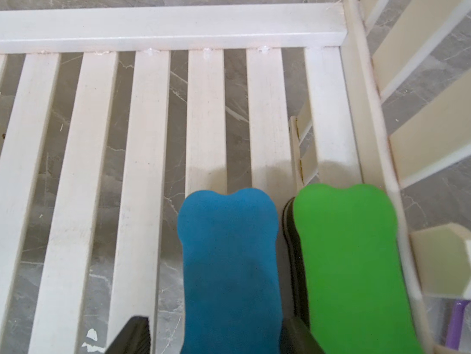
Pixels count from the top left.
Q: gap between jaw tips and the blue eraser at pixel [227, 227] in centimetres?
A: ~3.5 cm
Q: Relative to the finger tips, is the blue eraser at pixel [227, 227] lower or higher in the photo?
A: higher
